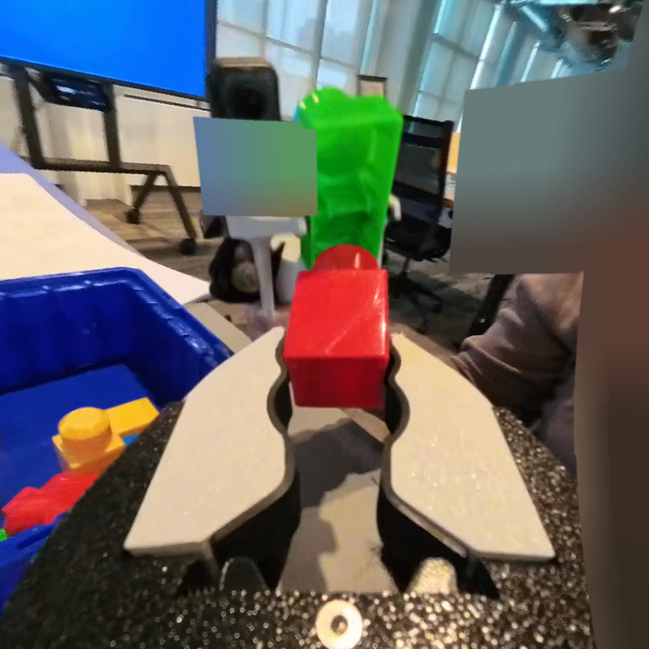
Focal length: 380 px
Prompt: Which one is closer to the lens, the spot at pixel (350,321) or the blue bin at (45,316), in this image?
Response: the spot at pixel (350,321)

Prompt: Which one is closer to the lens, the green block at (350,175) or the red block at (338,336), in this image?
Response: the red block

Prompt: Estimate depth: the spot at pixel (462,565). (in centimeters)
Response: 5.9 cm

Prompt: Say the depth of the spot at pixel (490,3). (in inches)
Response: 207.3 in

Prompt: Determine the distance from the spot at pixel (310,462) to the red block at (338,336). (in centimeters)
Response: 27.2 cm

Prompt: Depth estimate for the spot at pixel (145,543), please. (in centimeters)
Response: 6.0 cm

